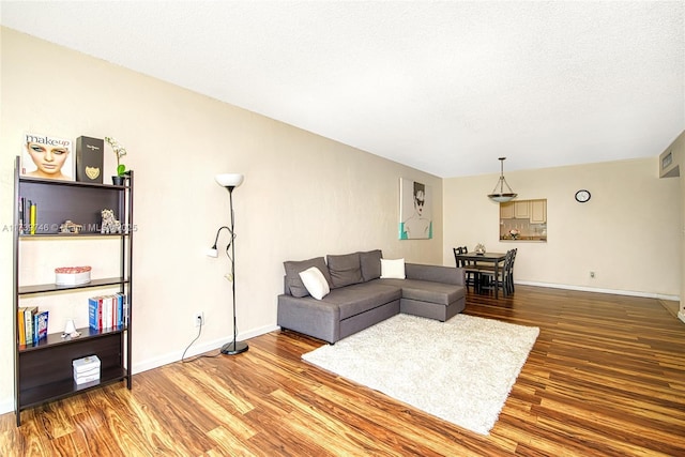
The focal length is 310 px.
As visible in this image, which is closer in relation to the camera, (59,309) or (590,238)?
(59,309)

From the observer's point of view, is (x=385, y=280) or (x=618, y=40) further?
(x=385, y=280)

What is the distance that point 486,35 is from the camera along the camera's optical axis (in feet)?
7.08

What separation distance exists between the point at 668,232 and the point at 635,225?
0.45 m

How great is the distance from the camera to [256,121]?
11.9ft

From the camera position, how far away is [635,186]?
573 centimetres

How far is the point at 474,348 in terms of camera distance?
3.19 meters

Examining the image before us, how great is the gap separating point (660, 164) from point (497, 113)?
416 centimetres

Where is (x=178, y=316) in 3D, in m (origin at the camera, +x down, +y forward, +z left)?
(0.83, 2.95, 1.55)

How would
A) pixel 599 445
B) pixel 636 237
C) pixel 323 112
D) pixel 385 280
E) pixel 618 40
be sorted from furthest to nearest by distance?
pixel 636 237, pixel 385 280, pixel 323 112, pixel 618 40, pixel 599 445

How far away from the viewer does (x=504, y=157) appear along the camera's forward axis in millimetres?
5738

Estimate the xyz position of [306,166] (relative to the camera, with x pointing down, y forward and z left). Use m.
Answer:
(-0.85, 4.26, 0.49)

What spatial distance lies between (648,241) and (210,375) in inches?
289

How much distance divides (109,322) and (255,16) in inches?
95.4

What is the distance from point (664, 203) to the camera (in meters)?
5.49

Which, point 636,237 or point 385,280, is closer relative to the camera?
point 385,280

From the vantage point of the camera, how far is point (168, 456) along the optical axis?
1.71 metres

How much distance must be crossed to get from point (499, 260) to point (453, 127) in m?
2.74

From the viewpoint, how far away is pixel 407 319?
416cm

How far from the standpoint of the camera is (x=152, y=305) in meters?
2.79

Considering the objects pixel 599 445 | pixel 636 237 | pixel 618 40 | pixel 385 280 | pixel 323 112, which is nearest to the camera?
pixel 599 445

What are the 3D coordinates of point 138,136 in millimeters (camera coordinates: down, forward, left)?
(-801, 2715, 1774)

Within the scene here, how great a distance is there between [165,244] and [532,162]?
252 inches
